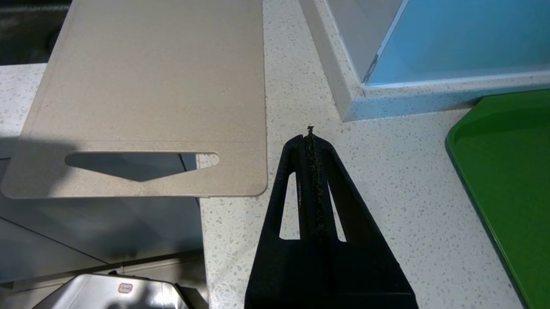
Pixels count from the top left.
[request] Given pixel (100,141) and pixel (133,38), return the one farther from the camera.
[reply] pixel (133,38)
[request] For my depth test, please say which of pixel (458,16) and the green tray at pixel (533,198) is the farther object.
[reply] green tray at pixel (533,198)
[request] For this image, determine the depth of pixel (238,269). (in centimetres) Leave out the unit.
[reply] 28.2
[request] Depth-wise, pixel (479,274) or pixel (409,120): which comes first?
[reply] pixel (479,274)
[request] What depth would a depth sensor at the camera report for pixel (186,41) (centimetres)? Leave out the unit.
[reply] 40.7
